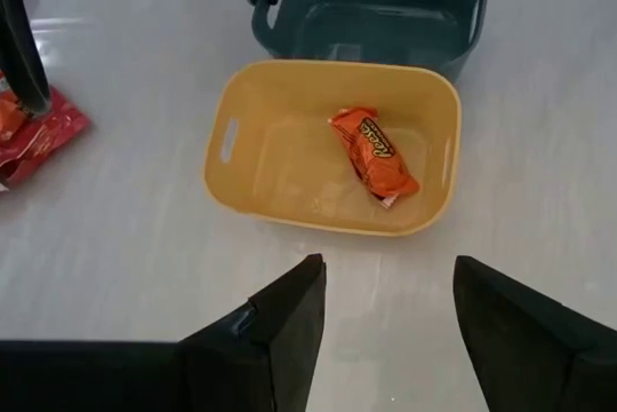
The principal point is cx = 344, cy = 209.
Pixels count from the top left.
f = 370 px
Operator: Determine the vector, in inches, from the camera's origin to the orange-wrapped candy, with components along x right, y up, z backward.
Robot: (0.8, 1.6, -10.0)
